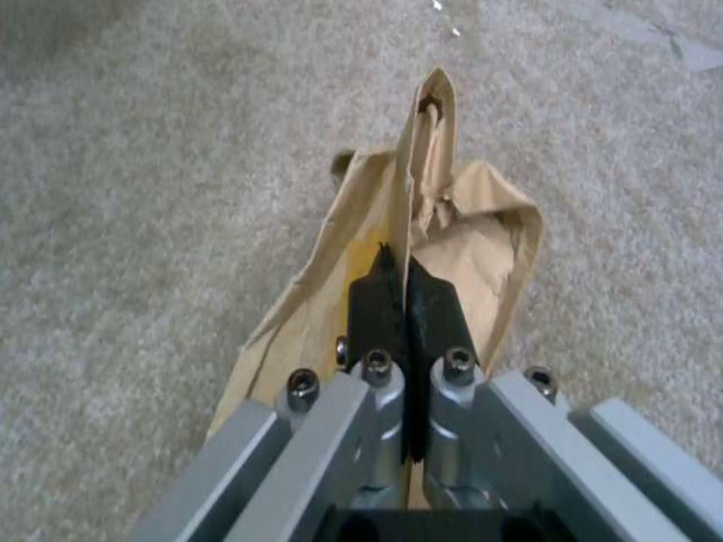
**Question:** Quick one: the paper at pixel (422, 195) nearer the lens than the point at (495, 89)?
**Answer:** yes

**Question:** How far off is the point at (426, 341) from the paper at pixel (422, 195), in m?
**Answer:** 0.071 metres

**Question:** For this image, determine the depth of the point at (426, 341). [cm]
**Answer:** 10.1 centimetres

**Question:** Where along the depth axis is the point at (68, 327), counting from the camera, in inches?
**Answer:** 5.8 inches

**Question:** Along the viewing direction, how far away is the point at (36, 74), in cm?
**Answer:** 21.1 centimetres

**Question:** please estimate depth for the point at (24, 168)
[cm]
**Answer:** 18.0 centimetres

